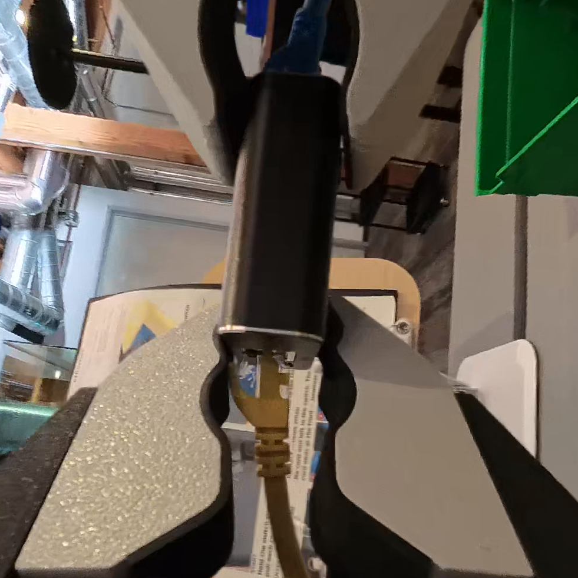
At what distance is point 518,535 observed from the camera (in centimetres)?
6.5

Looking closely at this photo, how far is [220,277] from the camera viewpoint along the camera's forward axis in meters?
0.522

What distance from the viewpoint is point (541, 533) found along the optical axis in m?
0.065

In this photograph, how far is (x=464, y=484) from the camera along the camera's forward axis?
7.2 cm

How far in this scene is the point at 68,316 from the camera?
4.030 meters

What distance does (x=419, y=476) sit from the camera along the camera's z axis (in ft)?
0.241

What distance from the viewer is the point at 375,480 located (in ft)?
0.238

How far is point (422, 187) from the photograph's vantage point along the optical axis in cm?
283.7
